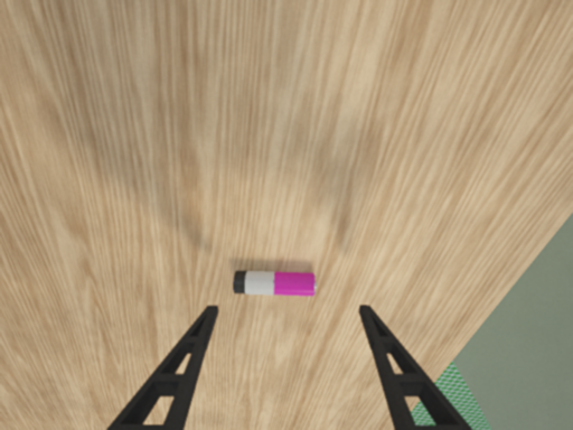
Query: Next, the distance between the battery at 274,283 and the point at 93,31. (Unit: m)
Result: 0.147 m
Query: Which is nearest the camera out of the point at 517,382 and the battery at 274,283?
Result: The battery at 274,283
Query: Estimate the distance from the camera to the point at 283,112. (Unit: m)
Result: 0.116 m
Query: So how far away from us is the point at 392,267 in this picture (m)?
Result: 0.157 m
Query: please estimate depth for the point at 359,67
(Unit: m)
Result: 0.107 m
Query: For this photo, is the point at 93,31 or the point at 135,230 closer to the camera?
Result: The point at 93,31
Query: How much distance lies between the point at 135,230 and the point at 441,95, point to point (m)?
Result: 0.176 m
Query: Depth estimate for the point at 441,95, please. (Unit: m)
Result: 0.111 m
